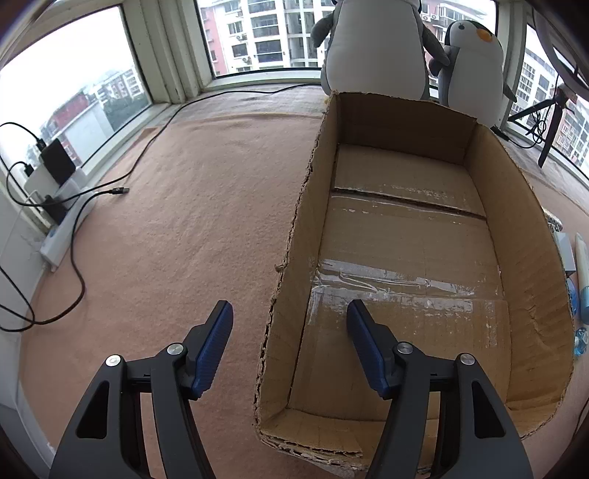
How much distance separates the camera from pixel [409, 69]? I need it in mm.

Roughly 219 millimeters.

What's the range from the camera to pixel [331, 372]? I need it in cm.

10.6 centimeters.

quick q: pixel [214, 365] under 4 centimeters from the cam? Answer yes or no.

No

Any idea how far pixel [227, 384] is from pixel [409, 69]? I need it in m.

It's about 0.410 meters.

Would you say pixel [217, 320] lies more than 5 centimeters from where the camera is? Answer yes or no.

Yes

